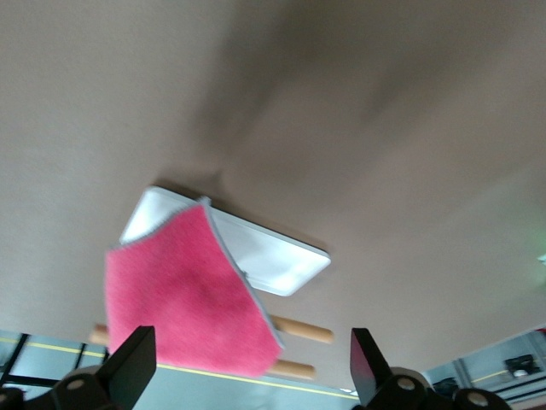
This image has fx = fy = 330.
The white tray at (273, 256) appears at a camera distance of 423mm.
Measured from the camera, the closer of the spot at (160, 321) and the spot at (257, 306) is the spot at (160, 321).
The distance of the spot at (448, 92) from the white tray at (273, 256) is about 262mm.
Between the spot at (401, 284) and the spot at (364, 49), the one that lies farther from the camera is the spot at (401, 284).
Going straight from the spot at (257, 306) to the spot at (160, 321) covers 92mm.
Going straight from the spot at (282, 143) to the spot at (364, 49) covers 102mm.
The distance between the lens and the spot at (448, 92) is 277mm.
